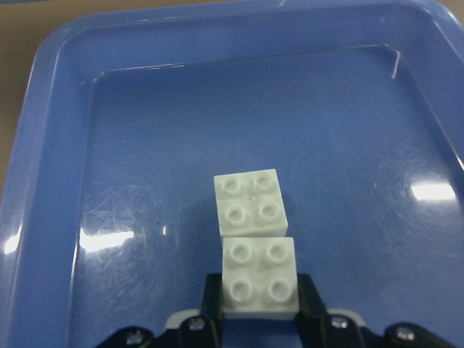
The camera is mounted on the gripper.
To grasp the block at x=259, y=282, the gripper must open about 1.2 in.
From the camera's viewpoint, the farther of the blue tray at x=337, y=94 and the block at x=259, y=282 is the blue tray.
